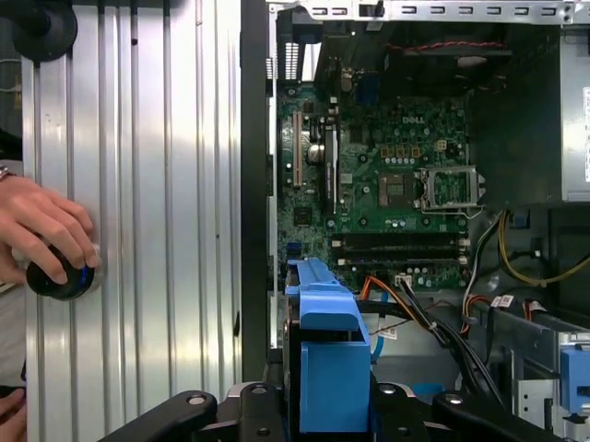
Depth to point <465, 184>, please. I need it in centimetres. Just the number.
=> 43.3
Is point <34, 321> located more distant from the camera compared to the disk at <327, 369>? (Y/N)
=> Y
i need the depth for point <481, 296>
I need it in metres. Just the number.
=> 0.407
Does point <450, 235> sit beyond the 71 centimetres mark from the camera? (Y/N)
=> N
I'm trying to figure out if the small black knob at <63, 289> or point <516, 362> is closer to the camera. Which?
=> point <516, 362>
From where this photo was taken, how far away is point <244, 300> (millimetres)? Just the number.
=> 271
